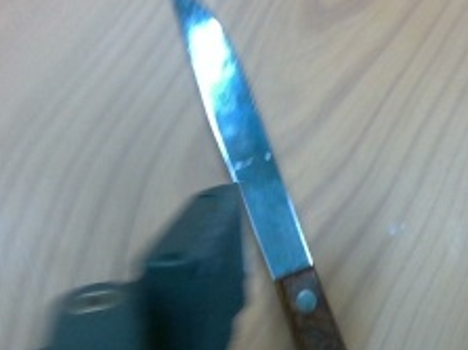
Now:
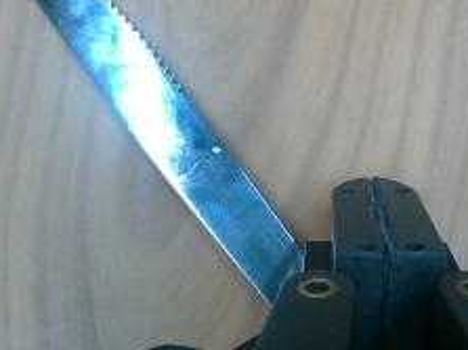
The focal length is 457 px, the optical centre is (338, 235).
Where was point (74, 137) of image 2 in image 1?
[166, 115]
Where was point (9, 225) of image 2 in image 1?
[95, 156]
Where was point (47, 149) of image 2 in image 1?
[144, 117]
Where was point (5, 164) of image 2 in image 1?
[110, 116]
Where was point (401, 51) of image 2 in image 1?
[403, 141]
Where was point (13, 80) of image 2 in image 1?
[140, 65]
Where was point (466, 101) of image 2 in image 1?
[436, 187]
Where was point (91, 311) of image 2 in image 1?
[129, 236]
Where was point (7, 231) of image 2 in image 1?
[92, 160]
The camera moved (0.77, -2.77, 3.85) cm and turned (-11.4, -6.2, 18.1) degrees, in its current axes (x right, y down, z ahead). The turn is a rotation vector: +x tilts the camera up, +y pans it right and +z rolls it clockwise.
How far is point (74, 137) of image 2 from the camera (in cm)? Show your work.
Same point in image 1: (166, 115)
Lens distortion: small
Corrected for the turn = (166, 115) rotated by (11.4, 6.2, -18.1) degrees = (168, 75)
Shift in x = 168 - 74 = 94 px
Pixels from centre = 168 - 338 = -170 px
Depth = (focal length * move right - pixels from centre * move ahead) / shift = (457 * 0.77 - (-170) * 3.85) / 94 = (351.89 - (-654.5)) / 94 = 1006.39 / 94 = 10.7 cm
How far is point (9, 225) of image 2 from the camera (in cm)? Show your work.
Same point in image 1: (95, 156)
Lens distortion: small
Corrected for the turn = (95, 156) rotated by (11.4, 6.2, -18.1) degrees = (121, 139)
Shift in x = 121 - 9 = 112 px
Pixels from centre = 121 - 338 = -217 px
Depth = (focal length * move right - pixels from centre * move ahead) / shift = (457 * 0.77 - (-217) * 3.85) / 112 = (351.89 - (-835.45)) / 112 = 1187.34 / 112 = 10.6 cm
